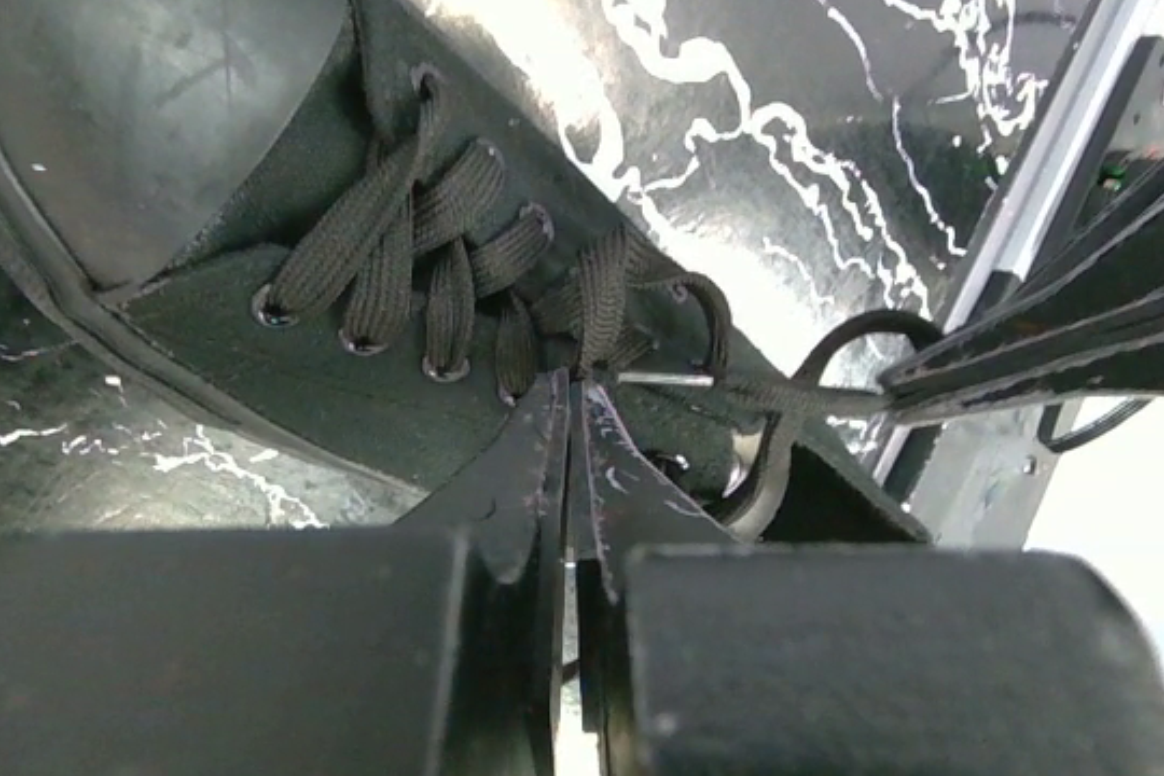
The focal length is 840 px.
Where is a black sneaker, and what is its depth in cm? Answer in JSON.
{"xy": [233, 164], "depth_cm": 13.3}
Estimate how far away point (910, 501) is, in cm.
36.3
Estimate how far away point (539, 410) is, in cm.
12.1
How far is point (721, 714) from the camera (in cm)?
3.3
